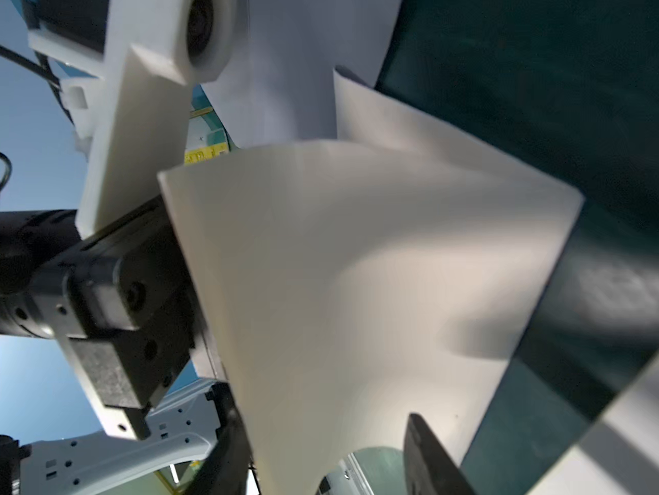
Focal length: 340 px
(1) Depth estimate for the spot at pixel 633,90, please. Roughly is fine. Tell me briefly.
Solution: Looks like 0.05 metres.
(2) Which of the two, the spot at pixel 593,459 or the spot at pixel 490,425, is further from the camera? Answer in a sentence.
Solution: That would be the spot at pixel 490,425.
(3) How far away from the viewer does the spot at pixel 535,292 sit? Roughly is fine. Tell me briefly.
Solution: 0.08 metres, roughly.
